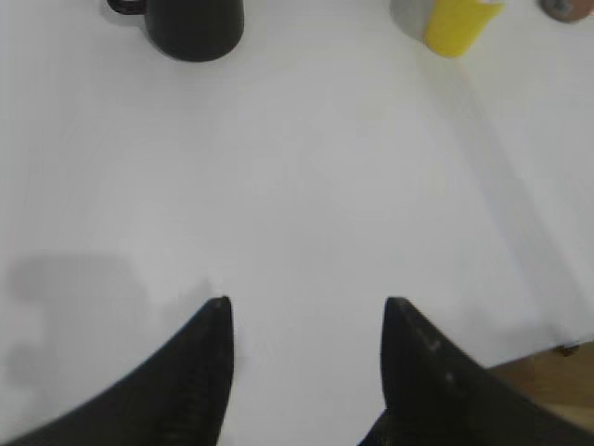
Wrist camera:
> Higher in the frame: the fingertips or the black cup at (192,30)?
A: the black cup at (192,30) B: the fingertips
A
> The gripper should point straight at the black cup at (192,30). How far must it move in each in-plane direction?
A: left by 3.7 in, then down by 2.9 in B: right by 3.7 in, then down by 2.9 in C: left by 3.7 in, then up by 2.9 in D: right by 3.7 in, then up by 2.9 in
C
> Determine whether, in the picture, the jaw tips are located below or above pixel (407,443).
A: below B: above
B
